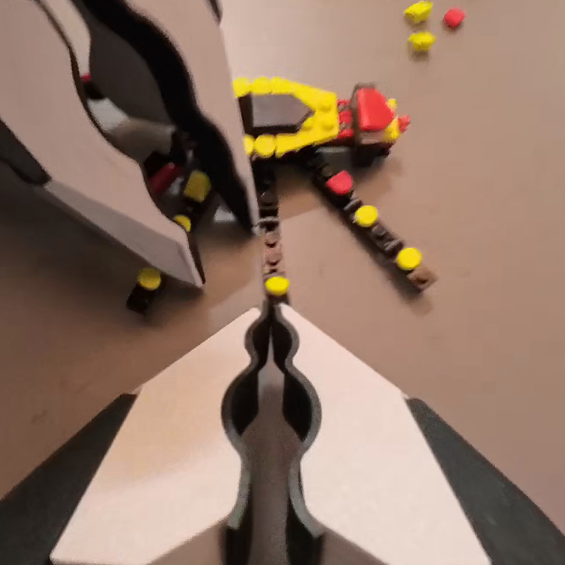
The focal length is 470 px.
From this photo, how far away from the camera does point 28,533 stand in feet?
0.205

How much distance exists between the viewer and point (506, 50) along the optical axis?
0.777 ft

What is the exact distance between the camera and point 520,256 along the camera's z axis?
7.68 inches

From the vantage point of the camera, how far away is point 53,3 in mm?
227

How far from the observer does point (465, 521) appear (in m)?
0.066

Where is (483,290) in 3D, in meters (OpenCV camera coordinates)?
(0.080, 0.005, 0.188)

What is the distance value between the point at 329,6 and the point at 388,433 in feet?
0.719

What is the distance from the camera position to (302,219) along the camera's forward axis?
195mm

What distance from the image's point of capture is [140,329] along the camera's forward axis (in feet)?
0.565

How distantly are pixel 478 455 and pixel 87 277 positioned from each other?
0.151 m

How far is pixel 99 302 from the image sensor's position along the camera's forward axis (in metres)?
0.175

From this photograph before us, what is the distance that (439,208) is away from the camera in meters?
0.202

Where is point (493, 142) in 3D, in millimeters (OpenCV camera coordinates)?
(91, -57, 216)

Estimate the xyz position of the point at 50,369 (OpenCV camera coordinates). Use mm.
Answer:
(-83, 33, 164)
